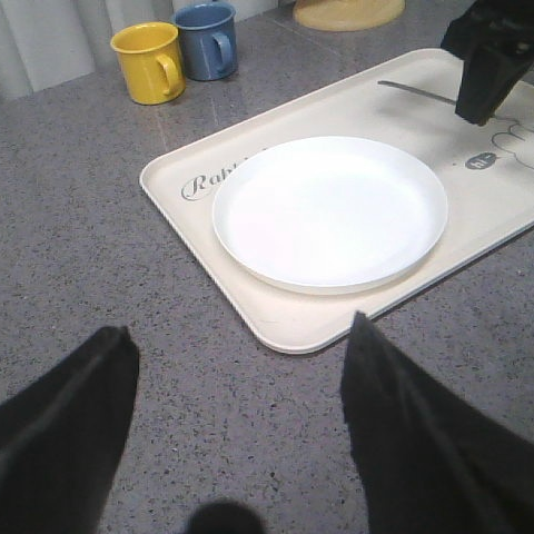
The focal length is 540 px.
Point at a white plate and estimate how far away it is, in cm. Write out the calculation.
Position in the image: (324, 216)
Edge pixels: (213, 215), (446, 215)
Span in pixels = 446 − 213 = 233 px
Physical span ≈ 18.1 cm
Distance from the camera = focal length × physical span / span in pixels = 540 × 18.1 / 233 = 41.9 cm
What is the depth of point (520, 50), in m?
0.398
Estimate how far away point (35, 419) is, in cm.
7.8
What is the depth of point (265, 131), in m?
0.552
